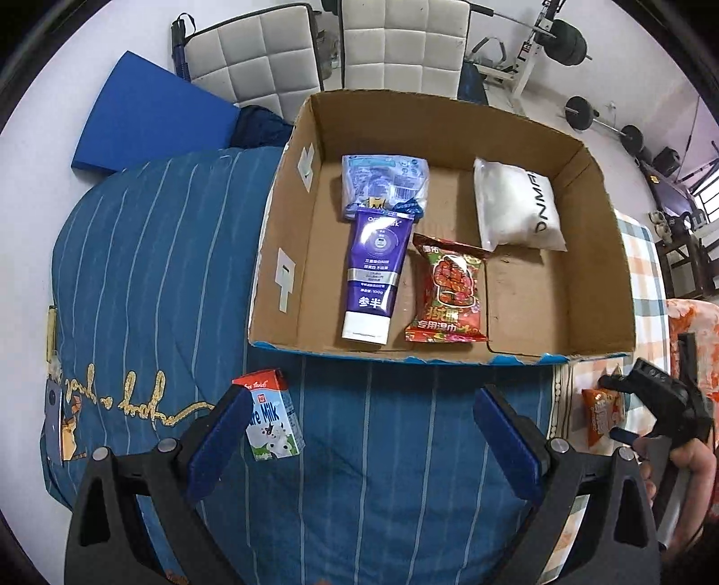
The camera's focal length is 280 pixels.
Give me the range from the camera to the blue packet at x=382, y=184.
320 mm

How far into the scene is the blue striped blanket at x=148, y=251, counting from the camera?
343 mm

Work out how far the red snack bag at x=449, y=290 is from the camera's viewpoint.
292 mm

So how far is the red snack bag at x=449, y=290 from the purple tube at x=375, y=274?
84 mm

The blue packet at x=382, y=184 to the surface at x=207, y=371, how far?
332 mm

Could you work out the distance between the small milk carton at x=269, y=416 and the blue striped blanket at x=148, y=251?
328 mm

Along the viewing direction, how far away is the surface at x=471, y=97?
1109 mm

